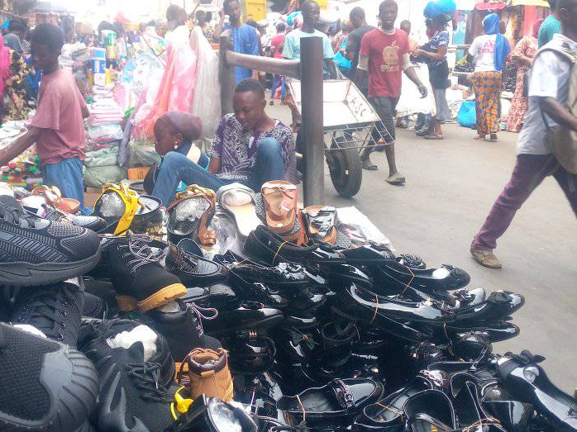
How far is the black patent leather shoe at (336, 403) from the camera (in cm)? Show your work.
Edges: (284, 417), (383, 386)
Physical size across the line of sight ≈ 35.2 cm
Size in the image = √((383 - 284)² + (417 - 386)²) = 104 px
Focal length ≈ 620 px
Distance = focal length · physical size / size in the image = 620 · 35.2 / 104 = 209.8 cm
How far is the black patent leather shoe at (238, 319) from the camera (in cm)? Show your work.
Edges: (204, 323), (283, 317)
Physical size across the line of sight ≈ 29.1 cm
Size in the image = √((283 - 204)² + (323 - 317)²) = 79 px
Distance = focal length · physical size / size in the image = 620 · 29.1 / 79 = 228.4 cm
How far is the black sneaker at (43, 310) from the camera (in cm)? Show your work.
Edges: (11, 314), (82, 314)
Physical size across the line of sight ≈ 21.6 cm
Size in the image = 82 - 11 = 71 px
Distance = focal length · physical size / size in the image = 620 · 21.6 / 71 = 188.6 cm
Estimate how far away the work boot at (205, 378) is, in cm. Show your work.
Edges: (208, 348), (208, 397)
Physical size across the line of sight ≈ 14.2 cm
Size in the image = 397 - 348 = 49 px
Distance = focal length · physical size / size in the image = 620 · 14.2 / 49 = 179.7 cm
